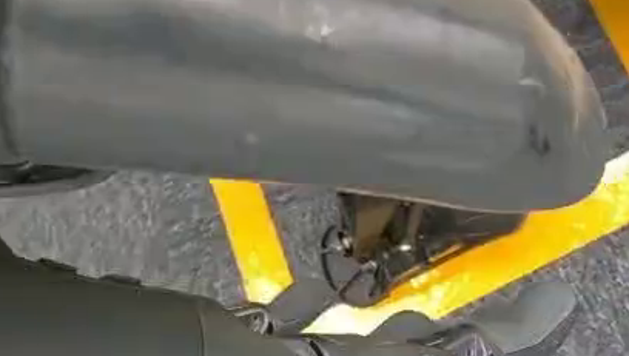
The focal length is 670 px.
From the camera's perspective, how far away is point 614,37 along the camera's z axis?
693 millimetres

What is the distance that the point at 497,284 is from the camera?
685mm

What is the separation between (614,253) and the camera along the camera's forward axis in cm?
63.4

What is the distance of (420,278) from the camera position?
725 mm

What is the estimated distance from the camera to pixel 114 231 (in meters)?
0.930

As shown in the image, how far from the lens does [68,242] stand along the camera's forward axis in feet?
3.161

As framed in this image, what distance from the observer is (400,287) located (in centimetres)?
73.4

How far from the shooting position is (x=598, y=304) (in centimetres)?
62.8
